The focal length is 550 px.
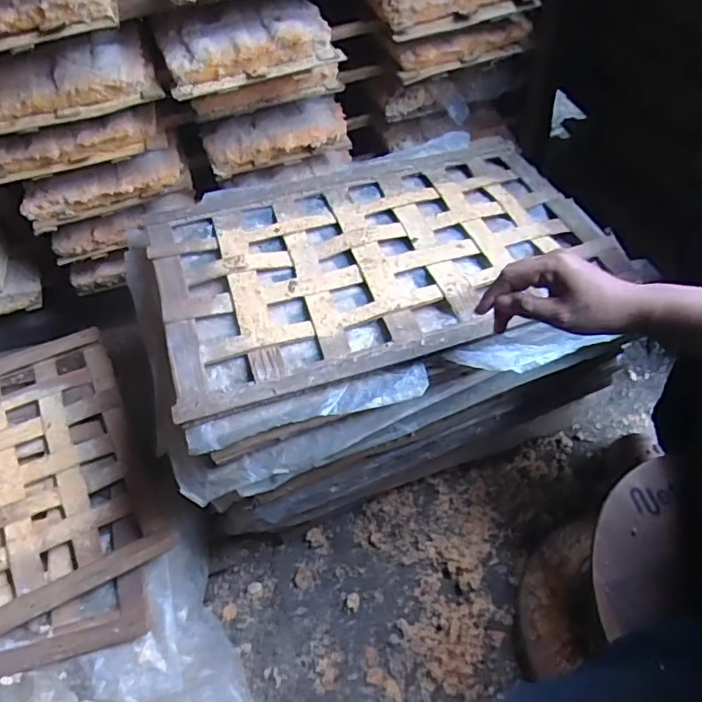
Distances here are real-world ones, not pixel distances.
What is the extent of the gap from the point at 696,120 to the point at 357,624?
0.952 meters

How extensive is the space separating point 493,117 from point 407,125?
150 millimetres

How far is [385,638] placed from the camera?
0.729 meters

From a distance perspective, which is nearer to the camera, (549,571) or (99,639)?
(99,639)

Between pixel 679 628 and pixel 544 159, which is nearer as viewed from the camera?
pixel 679 628

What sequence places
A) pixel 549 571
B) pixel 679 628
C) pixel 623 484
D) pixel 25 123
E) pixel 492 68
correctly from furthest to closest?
pixel 492 68 → pixel 549 571 → pixel 25 123 → pixel 623 484 → pixel 679 628

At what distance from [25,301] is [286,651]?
2.204ft

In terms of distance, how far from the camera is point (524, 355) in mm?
606

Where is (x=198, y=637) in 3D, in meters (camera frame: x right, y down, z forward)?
(-0.181, 0.340, 0.669)

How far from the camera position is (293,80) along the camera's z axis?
0.738 m

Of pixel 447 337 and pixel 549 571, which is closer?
pixel 447 337

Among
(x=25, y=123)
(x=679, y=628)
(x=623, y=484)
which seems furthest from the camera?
(x=25, y=123)

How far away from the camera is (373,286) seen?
2.130ft

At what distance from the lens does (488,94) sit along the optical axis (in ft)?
2.794

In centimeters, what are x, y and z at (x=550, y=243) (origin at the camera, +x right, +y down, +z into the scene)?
(25.3, -13.7, 69.1)

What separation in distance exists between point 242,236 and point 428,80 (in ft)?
1.292

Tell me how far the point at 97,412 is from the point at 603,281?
2.052 feet

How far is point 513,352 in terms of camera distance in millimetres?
605

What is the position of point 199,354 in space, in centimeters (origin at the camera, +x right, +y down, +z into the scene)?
(-16.2, 0.3, 59.2)

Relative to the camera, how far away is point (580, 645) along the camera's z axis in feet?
2.300

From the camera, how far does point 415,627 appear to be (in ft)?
2.406

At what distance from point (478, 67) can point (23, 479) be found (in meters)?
0.854

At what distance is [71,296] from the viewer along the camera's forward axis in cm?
95.4
